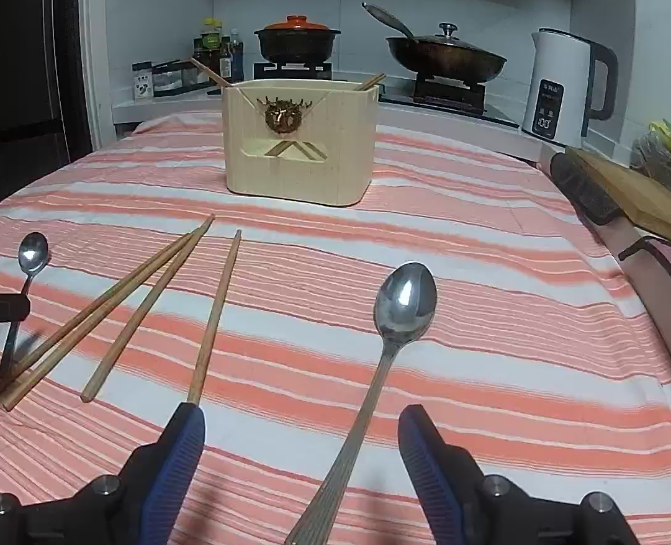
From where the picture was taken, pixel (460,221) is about 39.1 centimetres away.
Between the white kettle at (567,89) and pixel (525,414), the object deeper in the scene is the white kettle at (567,89).
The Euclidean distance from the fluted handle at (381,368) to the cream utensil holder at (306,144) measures 25.3 centimetres.
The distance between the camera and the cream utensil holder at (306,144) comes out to 37.7 centimetres.
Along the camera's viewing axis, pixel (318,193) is 40.2 centimetres out.
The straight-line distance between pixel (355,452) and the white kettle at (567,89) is 76.2 centimetres.
